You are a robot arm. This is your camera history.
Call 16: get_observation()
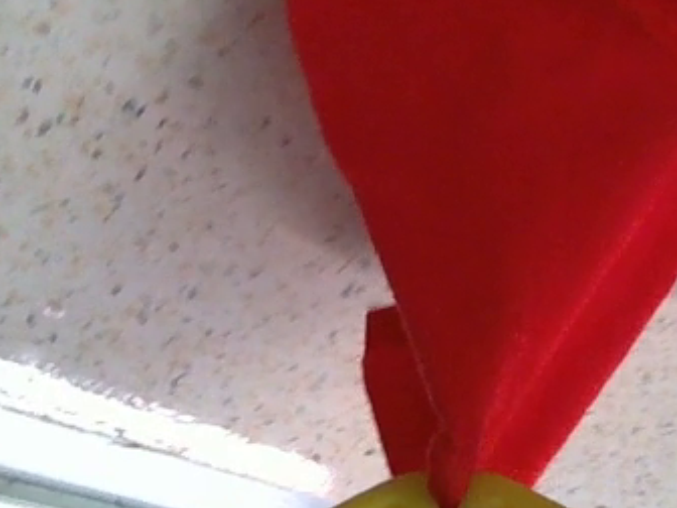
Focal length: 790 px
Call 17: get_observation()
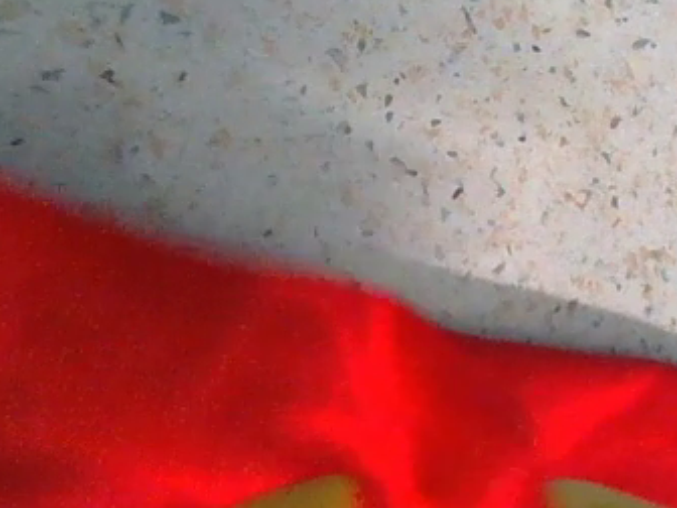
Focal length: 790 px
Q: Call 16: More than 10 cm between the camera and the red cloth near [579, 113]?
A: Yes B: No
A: A: Yes
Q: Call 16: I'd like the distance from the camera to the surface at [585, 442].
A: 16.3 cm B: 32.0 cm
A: B: 32.0 cm
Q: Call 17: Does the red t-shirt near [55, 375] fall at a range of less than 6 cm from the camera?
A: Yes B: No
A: B: No
